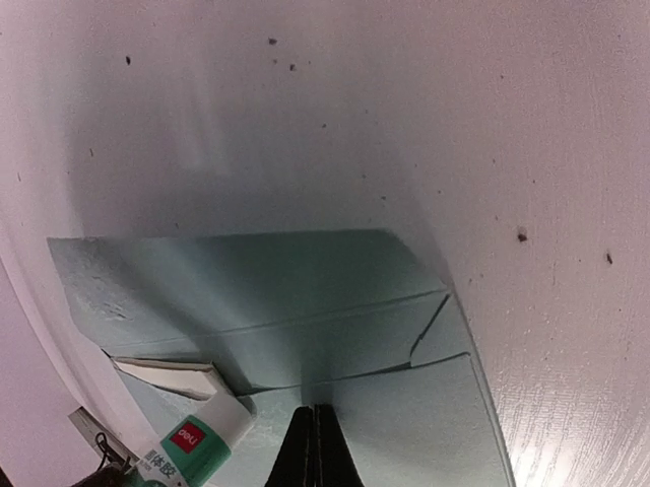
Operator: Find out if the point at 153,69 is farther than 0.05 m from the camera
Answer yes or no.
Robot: Yes
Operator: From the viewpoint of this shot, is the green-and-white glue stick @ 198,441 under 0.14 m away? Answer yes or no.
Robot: Yes
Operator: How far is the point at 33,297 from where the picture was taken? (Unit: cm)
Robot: Its depth is about 31.2 cm.
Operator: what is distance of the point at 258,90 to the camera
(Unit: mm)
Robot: Depth: 62 mm.
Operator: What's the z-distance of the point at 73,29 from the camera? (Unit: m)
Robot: Somewhere near 0.085 m.
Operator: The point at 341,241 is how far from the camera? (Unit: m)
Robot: Estimated at 0.066 m.
